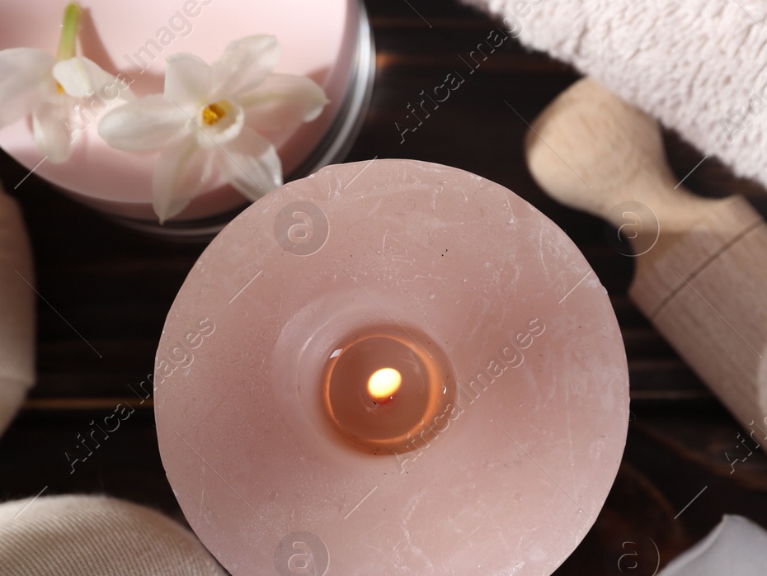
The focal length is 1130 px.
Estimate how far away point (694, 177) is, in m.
0.192
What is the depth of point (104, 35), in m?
0.168
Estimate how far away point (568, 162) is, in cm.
18.3
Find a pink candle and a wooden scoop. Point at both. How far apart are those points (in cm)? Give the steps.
Pink candle: at (389, 398), depth: about 14.6 cm
Wooden scoop: at (708, 277), depth: about 18.1 cm
Difference in the image plane: about 5.2 cm
Depth difference = 18.1 - 14.6 = 3.5 cm
Straight-line distance = sqrt(difference in the image plane^2 + depth difference^2) = sqrt(5.2^2 + 3.5^2) = 6.3 cm
